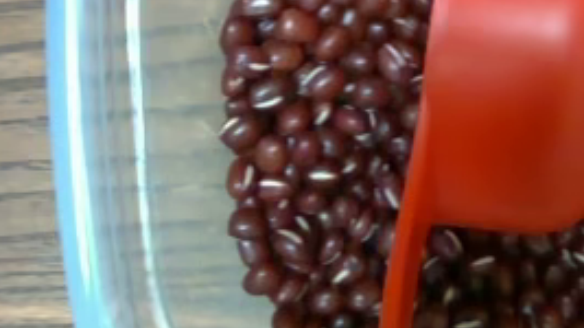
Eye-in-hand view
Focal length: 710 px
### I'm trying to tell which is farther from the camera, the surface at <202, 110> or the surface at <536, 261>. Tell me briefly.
The more distant is the surface at <202, 110>.

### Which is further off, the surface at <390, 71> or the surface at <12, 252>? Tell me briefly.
The surface at <12, 252>, it's more distant.

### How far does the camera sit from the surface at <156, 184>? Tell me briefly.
That's 6.9 inches.

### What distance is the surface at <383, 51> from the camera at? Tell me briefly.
It's about 5.1 inches away.

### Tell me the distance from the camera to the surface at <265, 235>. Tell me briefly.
It's roughly 5.3 inches from the lens.

